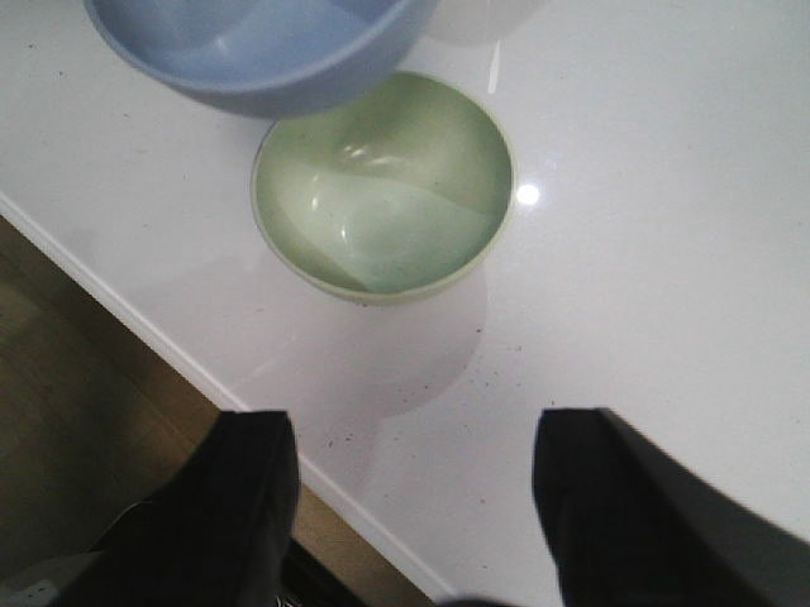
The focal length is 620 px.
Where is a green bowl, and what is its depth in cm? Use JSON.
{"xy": [381, 192], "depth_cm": 35.9}
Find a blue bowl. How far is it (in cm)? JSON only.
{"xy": [255, 57], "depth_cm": 29.4}
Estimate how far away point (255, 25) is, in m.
0.299
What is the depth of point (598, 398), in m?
0.324
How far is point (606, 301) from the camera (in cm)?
34.5
